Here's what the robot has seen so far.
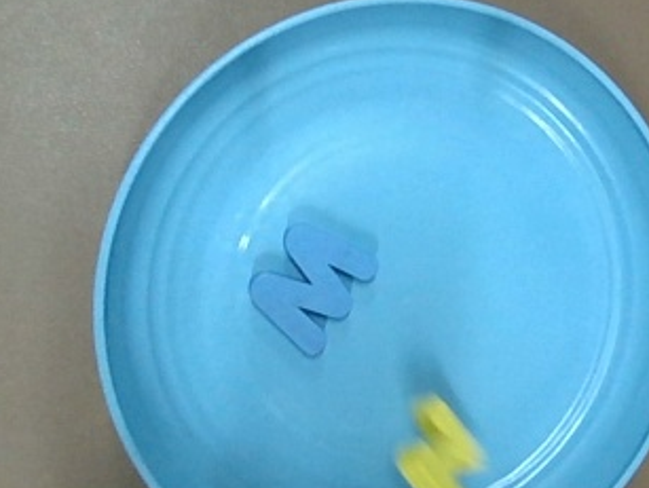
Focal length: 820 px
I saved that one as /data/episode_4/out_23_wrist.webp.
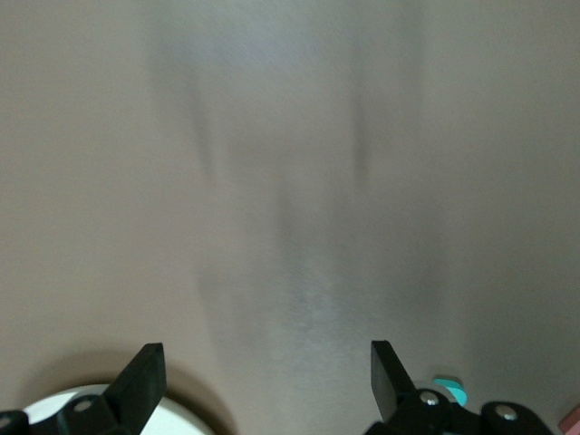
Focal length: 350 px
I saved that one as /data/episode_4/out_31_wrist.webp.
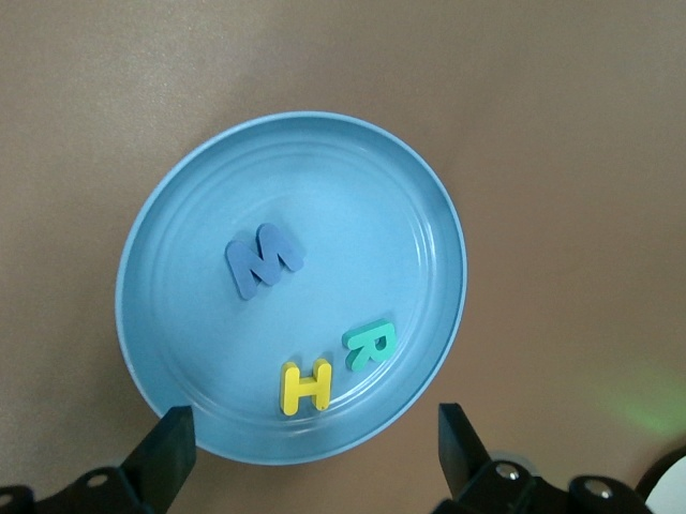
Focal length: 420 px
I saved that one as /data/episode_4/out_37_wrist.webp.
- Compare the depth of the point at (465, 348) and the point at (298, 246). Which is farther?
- The point at (465, 348)
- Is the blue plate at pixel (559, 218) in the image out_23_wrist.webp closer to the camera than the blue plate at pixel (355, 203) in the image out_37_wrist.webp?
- Nope
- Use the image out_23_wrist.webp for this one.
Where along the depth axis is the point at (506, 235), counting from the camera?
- 28.5 cm
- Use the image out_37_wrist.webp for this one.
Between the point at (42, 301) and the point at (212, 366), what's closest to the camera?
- The point at (42, 301)
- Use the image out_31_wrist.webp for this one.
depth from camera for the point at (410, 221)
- 22.9 cm
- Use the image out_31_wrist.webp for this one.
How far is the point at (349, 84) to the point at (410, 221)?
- 9.4 cm
